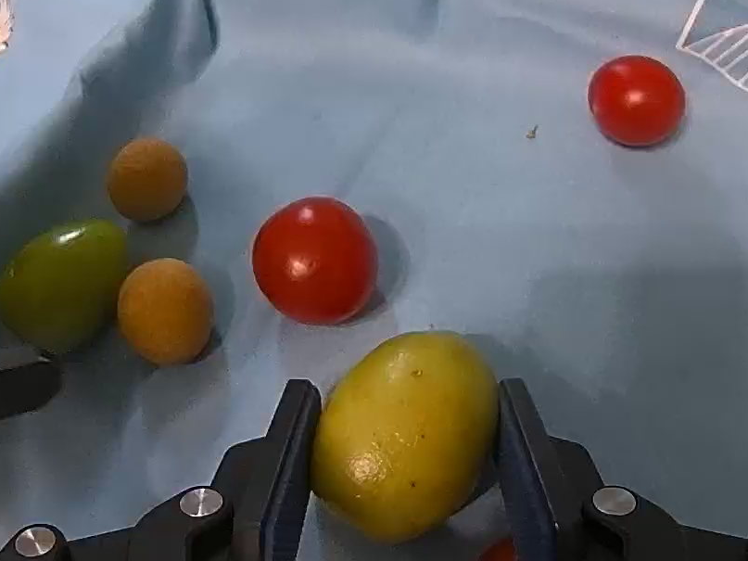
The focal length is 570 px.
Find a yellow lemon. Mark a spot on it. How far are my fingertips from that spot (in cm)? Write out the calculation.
Where the fingertips would meet: at (410, 405), depth ≈ 12.9 cm
Yellow lemon: at (405, 438), depth ≈ 9.8 cm
Forward = object depth - fingertip depth = 9.8 - 12.9 = -3.1 cm
Right of the fingertips ≈ -0.1 cm
Down from the fingertips ≈ -0.3 cm
Straight-line distance = √(forward² + right² + down²) = √((-3.1)² + (-0.1)² + (-0.3)²) = 3.1 cm
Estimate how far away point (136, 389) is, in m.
0.141
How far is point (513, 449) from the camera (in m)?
0.097
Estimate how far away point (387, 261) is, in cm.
15.5
